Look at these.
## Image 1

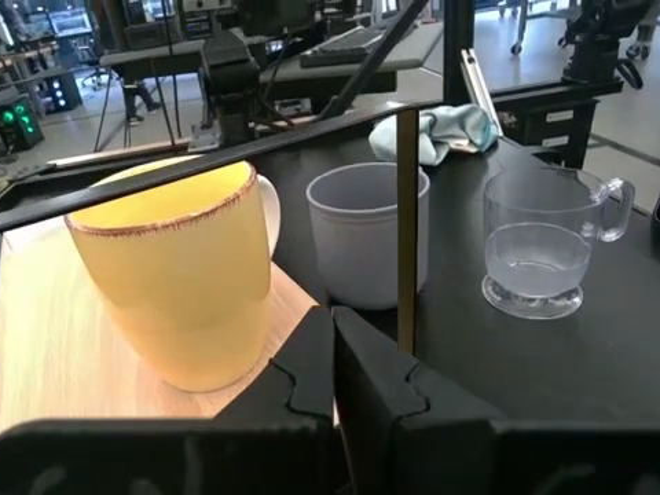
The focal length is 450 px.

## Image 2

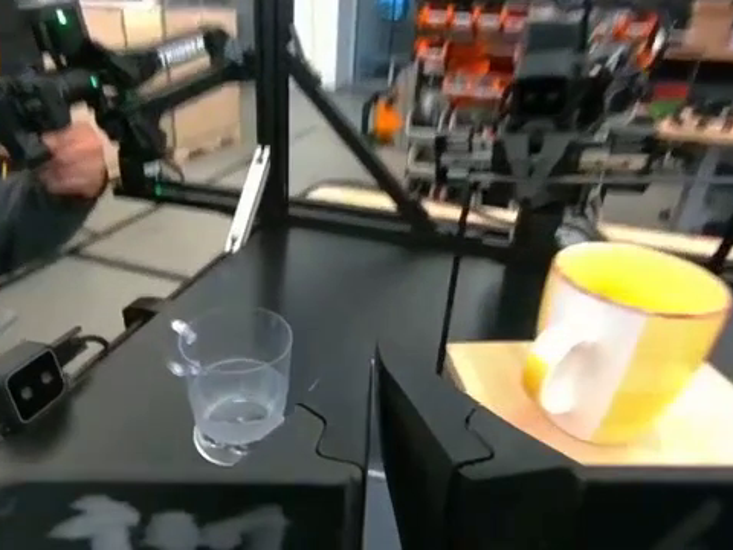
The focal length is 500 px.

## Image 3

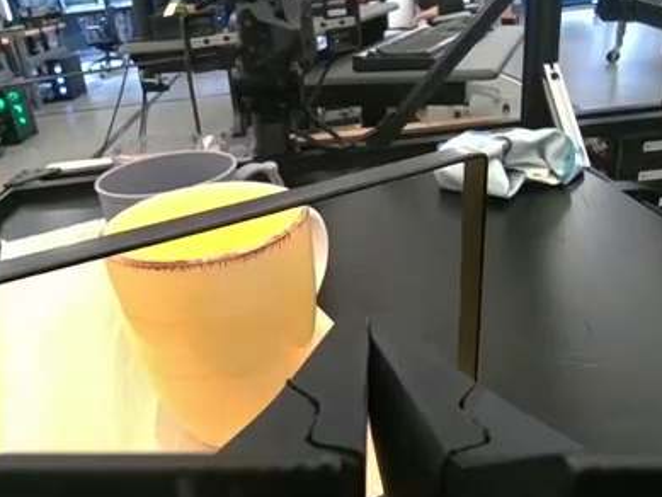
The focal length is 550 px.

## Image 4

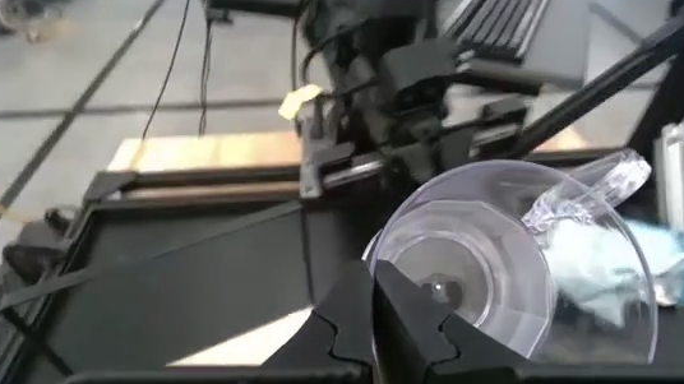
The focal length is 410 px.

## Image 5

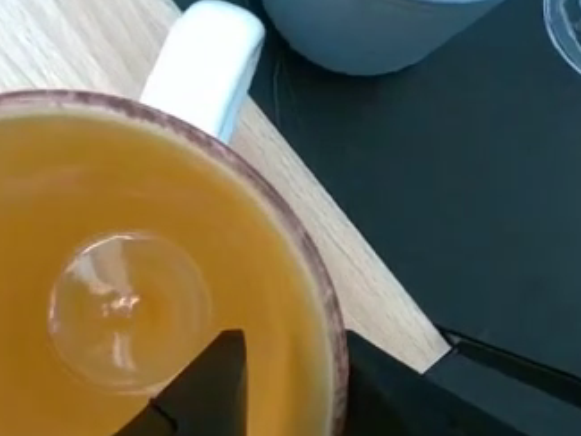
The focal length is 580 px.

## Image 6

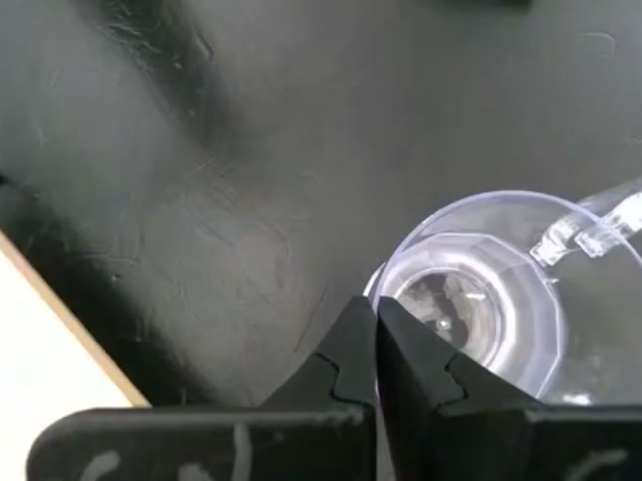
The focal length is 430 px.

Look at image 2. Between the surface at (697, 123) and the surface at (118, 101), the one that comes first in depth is the surface at (118, 101).
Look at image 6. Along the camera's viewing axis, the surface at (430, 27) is 23 centimetres out.
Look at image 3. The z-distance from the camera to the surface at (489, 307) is 42 centimetres.
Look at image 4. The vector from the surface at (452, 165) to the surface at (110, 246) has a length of 44 centimetres.
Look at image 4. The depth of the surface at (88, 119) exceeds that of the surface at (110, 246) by 191 centimetres.
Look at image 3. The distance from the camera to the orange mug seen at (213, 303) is 20 centimetres.
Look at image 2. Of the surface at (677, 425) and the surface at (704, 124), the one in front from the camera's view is the surface at (677, 425).
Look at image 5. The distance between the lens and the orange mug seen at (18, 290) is 14 centimetres.
